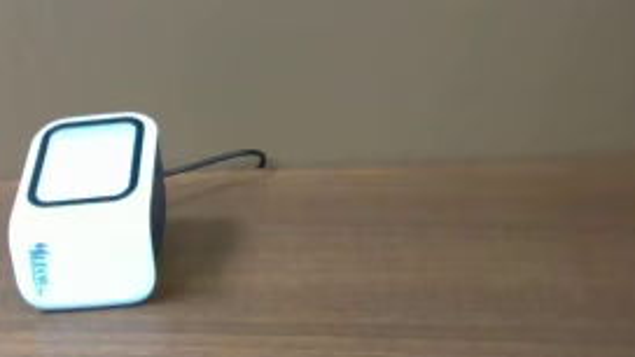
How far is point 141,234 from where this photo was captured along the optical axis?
17.63 inches

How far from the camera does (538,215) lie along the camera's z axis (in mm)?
531

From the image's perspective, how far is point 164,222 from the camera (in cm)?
51.7

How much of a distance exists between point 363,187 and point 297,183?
0.174 ft

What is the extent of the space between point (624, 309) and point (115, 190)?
0.997 feet

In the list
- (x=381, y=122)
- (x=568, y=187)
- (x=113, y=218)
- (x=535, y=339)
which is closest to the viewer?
(x=535, y=339)

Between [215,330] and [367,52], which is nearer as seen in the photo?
[215,330]

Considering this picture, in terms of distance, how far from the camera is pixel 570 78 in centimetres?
58.9

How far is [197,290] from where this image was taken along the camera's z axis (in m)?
0.478

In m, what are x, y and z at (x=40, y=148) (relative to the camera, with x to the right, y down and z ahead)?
(-0.188, -0.021, 0.500)

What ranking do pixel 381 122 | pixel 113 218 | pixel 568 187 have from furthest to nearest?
1. pixel 381 122
2. pixel 568 187
3. pixel 113 218

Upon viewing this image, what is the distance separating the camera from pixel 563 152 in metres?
0.616

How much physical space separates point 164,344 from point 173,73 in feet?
0.854

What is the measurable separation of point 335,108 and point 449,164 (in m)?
0.102

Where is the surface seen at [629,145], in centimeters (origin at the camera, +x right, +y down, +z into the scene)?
(24.0, -2.5, 60.9)

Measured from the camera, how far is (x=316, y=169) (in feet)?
2.082

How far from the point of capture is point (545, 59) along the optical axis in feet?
1.915

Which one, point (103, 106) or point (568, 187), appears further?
point (103, 106)

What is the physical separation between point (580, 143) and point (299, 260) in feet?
0.839

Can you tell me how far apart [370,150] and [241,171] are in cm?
10.9

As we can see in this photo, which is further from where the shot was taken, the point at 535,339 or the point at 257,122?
the point at 257,122

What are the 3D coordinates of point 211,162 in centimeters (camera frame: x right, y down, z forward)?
(-9.1, -1.4, 64.1)

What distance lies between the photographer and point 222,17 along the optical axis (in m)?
0.588
